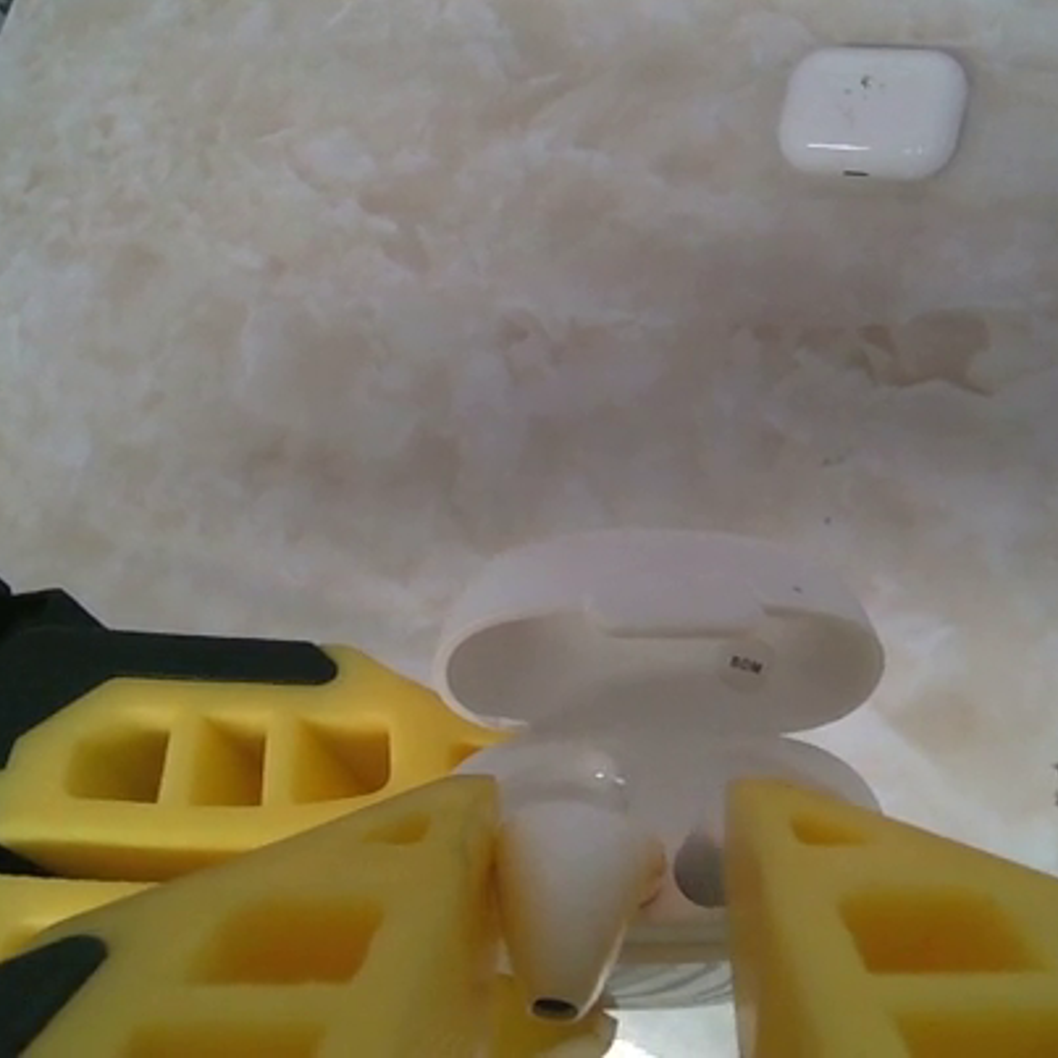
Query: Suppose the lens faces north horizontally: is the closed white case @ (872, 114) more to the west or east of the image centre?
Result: east
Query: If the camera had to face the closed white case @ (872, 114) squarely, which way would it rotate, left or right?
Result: right
